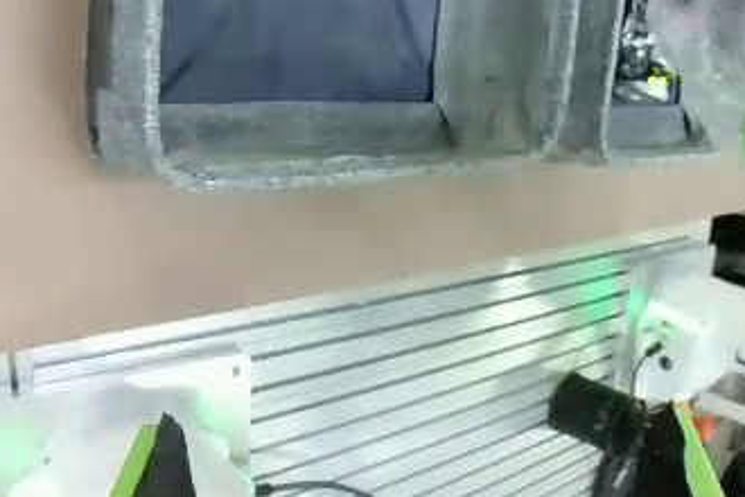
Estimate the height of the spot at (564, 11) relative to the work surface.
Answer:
about 82mm
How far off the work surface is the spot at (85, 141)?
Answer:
about 0mm
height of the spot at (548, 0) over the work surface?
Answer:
about 69mm
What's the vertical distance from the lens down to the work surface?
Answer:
about 393mm
